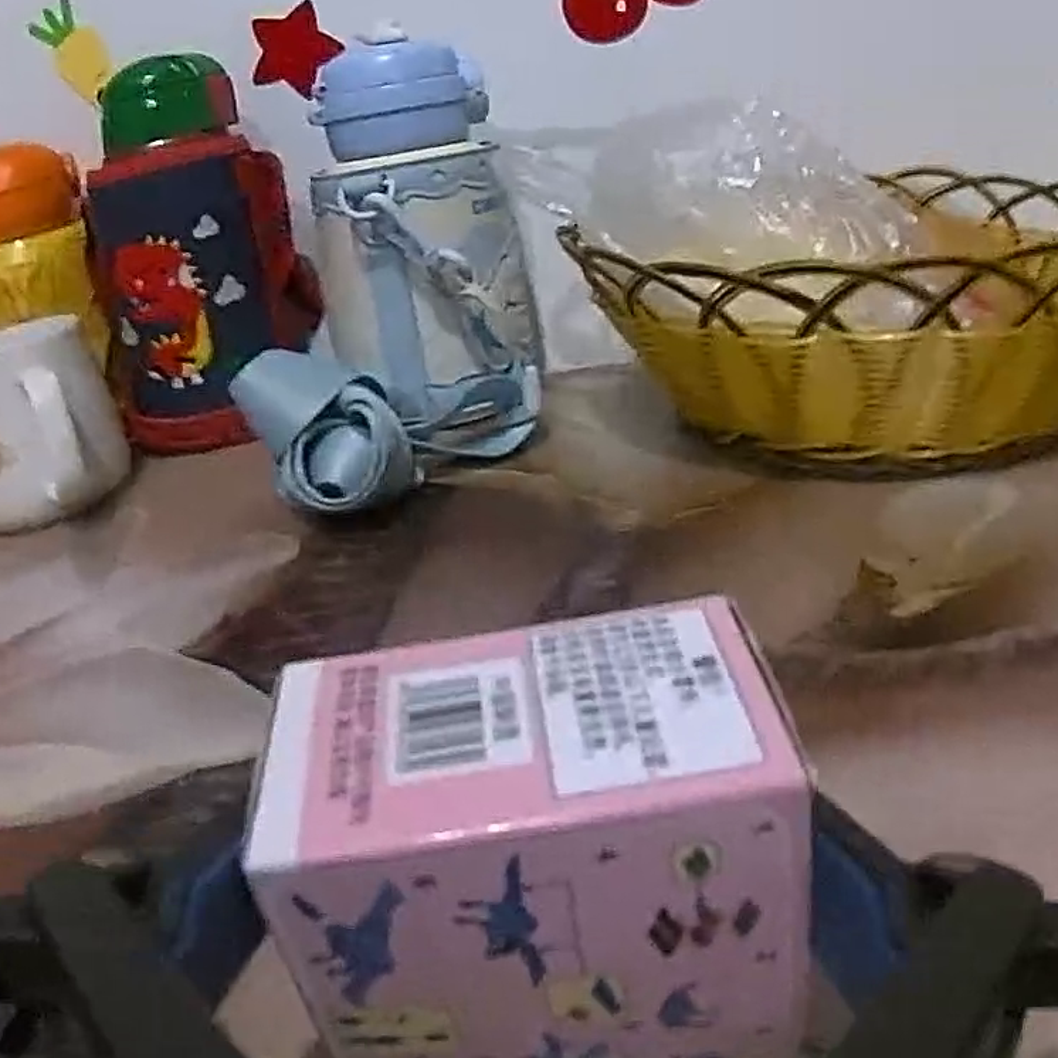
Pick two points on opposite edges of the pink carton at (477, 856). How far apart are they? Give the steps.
Real span ≈ 6.1 cm
Opposite edges: (244, 868), (811, 841)
Span in the image = √((811 - 244)² + (868 - 841)²) = 568 px
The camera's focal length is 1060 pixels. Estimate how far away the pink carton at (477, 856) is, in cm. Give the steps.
Depth = focal length · real span / span in the image = 1060 · 6.1 / 568 = 11.4 cm
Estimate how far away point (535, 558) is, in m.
0.33
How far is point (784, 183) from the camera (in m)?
0.32
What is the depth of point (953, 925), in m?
0.08
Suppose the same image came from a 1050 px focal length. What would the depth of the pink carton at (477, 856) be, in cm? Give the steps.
Depth = focal length · real span / span in the image = 1050 · 6.1 / 568 = 11.3 cm
